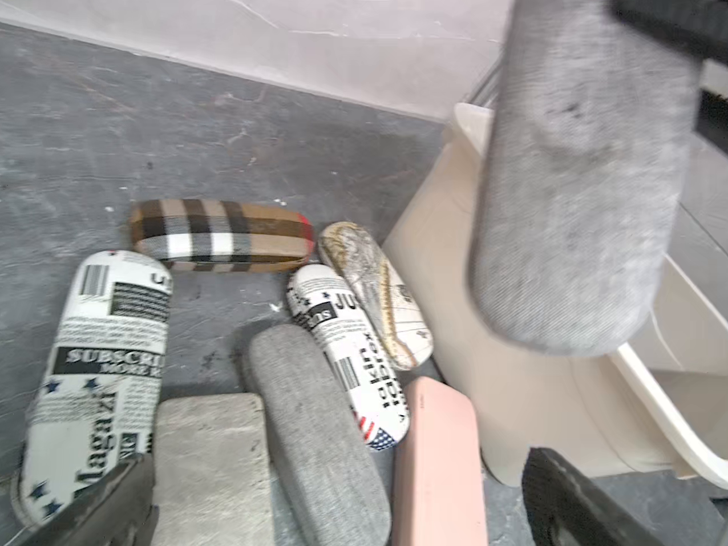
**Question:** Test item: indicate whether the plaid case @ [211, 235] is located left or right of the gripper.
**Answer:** left

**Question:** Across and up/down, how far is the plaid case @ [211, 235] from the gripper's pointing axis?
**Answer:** left by 10.7 centimeters; down by 3.5 centimeters

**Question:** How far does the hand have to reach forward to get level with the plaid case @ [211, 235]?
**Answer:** 23.0 centimeters

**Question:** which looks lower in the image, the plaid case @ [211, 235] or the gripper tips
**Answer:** the gripper tips

